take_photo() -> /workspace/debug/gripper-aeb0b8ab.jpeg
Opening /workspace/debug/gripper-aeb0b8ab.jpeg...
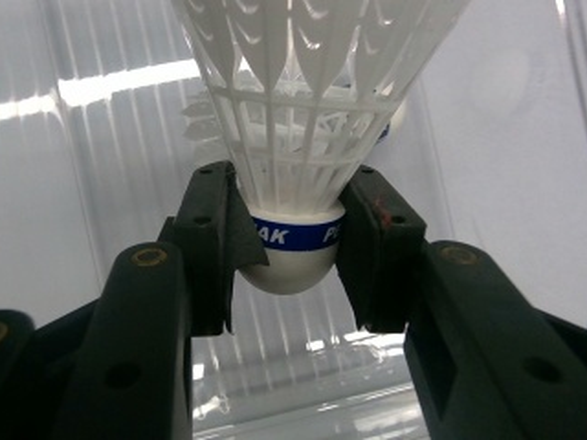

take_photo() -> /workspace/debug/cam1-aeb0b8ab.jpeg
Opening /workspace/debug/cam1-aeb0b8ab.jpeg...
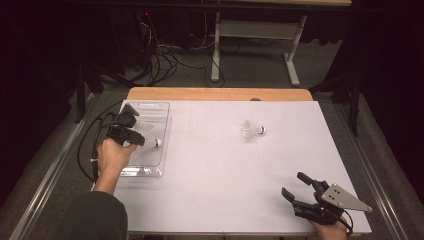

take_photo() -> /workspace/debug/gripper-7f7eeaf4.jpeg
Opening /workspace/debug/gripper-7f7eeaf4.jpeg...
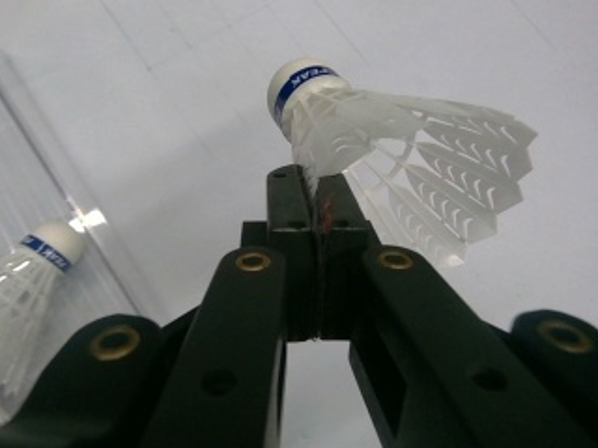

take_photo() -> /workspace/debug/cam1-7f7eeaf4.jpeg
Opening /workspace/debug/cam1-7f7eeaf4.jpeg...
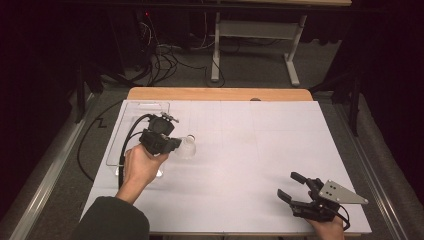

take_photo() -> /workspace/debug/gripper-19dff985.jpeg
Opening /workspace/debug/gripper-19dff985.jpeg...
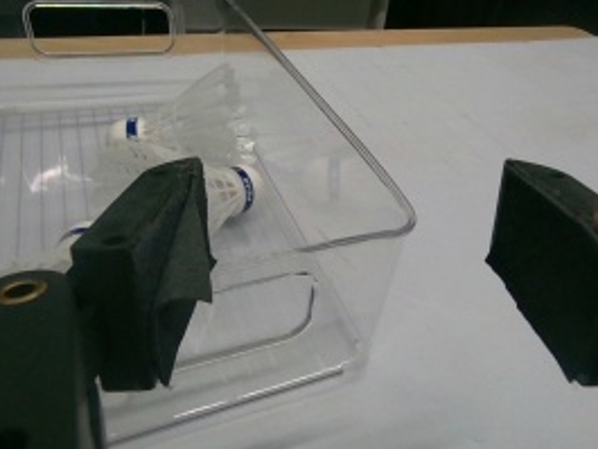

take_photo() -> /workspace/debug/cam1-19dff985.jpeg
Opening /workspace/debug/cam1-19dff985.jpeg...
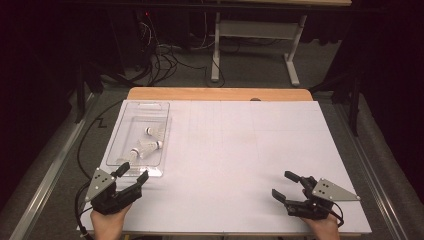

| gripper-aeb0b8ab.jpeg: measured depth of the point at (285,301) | 172 mm |
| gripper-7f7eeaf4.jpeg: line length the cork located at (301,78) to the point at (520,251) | 202 mm |
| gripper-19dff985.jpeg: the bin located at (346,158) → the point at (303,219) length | 79 mm |
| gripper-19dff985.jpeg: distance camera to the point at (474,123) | 391 mm |
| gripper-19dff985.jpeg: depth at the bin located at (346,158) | 201 mm |
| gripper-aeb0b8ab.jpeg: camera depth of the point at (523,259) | 188 mm |
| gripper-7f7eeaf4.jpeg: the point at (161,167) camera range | 237 mm |
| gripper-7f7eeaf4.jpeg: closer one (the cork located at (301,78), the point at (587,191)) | The cork located at (301,78) |
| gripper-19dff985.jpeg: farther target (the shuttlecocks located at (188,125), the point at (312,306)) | The shuttlecocks located at (188,125) |
